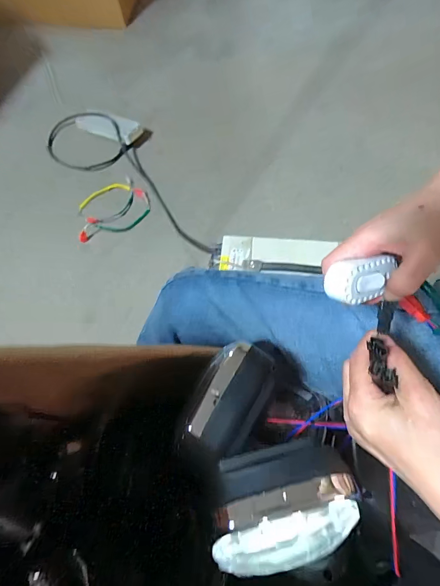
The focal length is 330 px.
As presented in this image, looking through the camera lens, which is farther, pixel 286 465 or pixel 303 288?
pixel 303 288

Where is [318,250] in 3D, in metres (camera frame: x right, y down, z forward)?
(0.192, -0.082, 0.654)

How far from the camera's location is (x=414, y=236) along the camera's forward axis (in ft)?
0.749

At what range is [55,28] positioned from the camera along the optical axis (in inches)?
46.27

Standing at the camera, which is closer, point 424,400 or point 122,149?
point 424,400

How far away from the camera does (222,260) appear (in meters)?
0.662

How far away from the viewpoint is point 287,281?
14.67 inches

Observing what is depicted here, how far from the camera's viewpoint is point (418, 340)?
1.123 ft

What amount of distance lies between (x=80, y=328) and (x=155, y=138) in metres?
0.607

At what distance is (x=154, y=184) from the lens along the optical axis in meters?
0.957

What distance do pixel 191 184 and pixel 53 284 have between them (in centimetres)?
49.8

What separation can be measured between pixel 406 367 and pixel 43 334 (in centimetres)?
75.9

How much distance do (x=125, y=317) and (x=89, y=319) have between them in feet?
0.281

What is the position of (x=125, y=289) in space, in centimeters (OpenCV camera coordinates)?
(-23.2, -0.8, 82.5)

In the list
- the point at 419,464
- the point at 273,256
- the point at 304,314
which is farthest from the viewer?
the point at 273,256

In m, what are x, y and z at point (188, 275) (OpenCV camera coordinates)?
(-0.035, -0.020, 0.377)

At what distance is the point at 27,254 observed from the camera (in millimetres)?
824

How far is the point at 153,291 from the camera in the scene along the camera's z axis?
81.6 centimetres

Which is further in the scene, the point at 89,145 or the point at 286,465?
the point at 89,145

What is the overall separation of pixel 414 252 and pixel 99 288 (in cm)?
73.7

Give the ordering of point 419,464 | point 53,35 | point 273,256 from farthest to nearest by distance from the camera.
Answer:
point 53,35, point 273,256, point 419,464

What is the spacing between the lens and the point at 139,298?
816 mm

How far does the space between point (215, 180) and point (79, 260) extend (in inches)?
19.18
